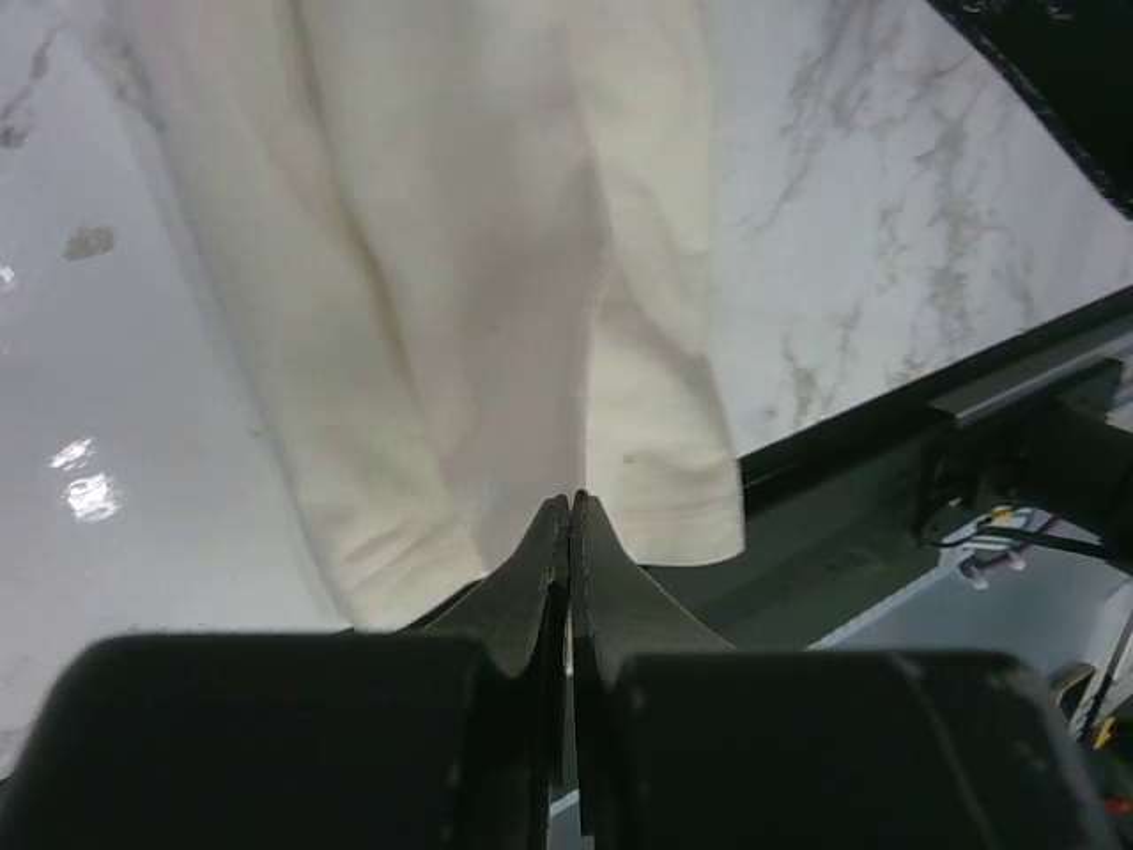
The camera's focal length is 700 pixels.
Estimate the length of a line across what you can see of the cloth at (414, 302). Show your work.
Real size ~ 15.2 cm
Edge pixels: (227, 316), (708, 282)
Apparent size = sqrt((708 - 227)**2 + (316 - 282)**2) = 482 px
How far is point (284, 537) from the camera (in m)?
0.211
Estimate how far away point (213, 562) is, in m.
0.203
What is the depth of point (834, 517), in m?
0.363
